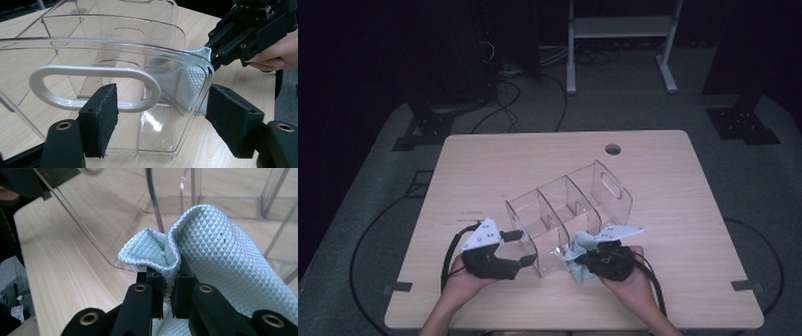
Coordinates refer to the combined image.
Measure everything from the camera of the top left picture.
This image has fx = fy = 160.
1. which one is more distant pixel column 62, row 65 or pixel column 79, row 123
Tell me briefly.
The more distant is pixel column 62, row 65.
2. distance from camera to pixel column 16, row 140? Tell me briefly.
It's roughly 18.9 cm from the lens.
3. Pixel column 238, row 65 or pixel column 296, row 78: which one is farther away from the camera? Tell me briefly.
pixel column 296, row 78
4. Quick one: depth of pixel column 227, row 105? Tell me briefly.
8.0 cm or so.
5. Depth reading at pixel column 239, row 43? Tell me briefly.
17.4 cm or so.
